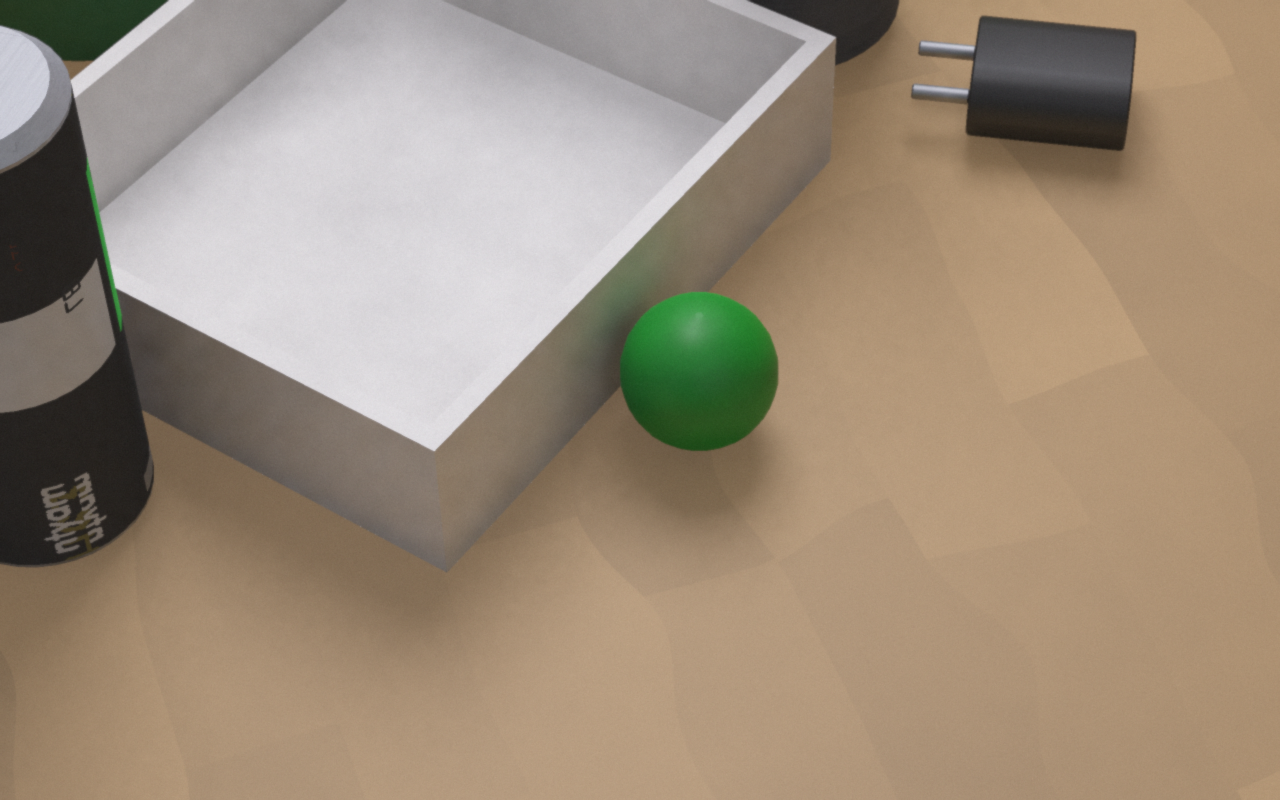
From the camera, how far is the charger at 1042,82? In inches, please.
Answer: Around 30.3 in
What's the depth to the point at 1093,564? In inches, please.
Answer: Around 26.8 in
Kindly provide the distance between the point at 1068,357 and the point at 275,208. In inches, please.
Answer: Around 8.6 in
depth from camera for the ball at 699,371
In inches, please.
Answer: Around 26.7 in
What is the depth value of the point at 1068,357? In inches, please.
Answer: Around 28.7 in
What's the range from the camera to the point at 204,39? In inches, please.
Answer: Around 30.5 in
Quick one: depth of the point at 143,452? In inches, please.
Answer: Around 27.0 in
